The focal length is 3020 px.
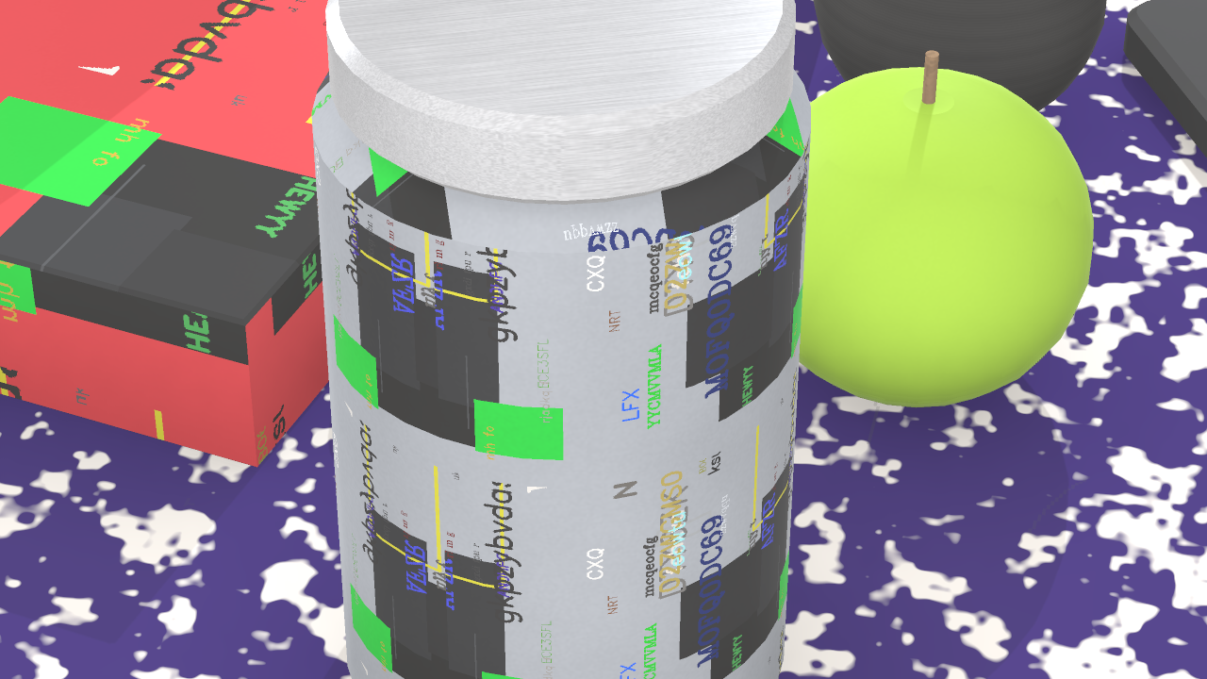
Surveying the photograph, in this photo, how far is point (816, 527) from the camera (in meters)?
0.56

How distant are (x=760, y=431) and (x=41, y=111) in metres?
0.20

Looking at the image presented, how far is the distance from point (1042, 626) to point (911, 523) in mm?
35

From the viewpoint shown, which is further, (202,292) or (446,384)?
(202,292)

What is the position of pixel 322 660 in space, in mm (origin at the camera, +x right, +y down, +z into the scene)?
(-49, 56, 531)

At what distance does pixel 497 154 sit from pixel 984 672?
15.6 cm

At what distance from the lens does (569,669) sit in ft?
1.57

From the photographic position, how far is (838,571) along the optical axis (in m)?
0.55

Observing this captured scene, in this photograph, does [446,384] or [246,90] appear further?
[246,90]

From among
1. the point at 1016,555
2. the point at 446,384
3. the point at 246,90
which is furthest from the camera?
the point at 246,90

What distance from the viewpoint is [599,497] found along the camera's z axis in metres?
0.46

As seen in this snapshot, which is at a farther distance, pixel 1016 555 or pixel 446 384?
pixel 1016 555

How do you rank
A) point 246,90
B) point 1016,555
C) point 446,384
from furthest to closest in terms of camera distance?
point 246,90, point 1016,555, point 446,384

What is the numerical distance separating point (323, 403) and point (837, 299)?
10.5 centimetres

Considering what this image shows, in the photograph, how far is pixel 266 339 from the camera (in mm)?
563

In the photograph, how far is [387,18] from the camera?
44.5 cm

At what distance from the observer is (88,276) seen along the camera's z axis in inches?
22.20

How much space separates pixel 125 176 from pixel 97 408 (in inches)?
1.82

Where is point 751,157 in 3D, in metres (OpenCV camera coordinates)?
(0.022, -0.027, 0.445)

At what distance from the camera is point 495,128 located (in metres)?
0.42

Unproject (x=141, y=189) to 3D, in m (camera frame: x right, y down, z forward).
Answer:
(-0.090, -0.029, 0.587)

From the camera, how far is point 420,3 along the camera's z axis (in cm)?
44.9
